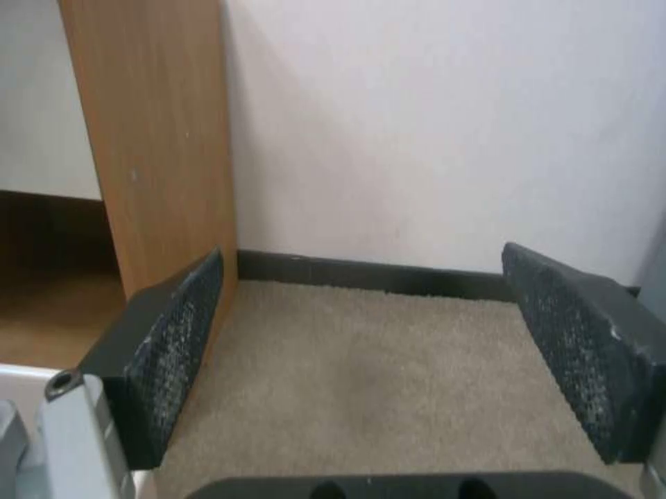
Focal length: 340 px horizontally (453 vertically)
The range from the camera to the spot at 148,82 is thirty-seven centimetres.
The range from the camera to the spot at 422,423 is fifty-two centimetres.
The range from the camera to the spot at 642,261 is seventy centimetres.
